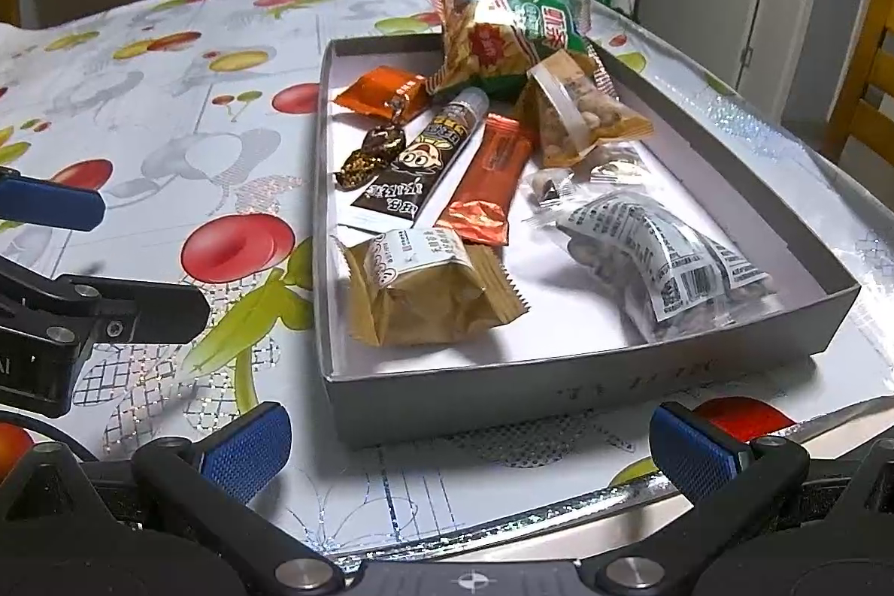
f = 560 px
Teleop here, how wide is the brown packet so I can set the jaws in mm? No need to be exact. 56 millimeters
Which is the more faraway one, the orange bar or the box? the orange bar
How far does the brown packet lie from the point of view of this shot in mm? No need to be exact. 181 millimeters
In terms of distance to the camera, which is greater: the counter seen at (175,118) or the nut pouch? the counter
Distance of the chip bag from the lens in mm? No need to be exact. 311 millimeters
